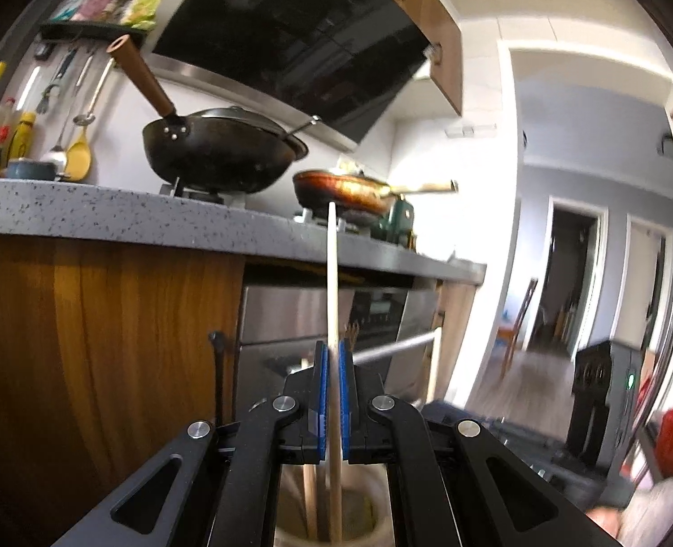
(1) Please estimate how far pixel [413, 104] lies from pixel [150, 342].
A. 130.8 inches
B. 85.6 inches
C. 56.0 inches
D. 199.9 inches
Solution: C
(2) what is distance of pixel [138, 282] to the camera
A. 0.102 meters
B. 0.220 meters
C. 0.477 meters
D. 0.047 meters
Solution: B
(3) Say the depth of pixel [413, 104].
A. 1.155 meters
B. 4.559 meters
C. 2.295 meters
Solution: A
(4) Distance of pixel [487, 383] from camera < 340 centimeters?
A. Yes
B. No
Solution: A
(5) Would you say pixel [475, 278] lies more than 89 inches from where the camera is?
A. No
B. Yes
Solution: A
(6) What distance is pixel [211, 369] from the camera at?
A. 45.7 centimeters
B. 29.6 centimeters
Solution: B
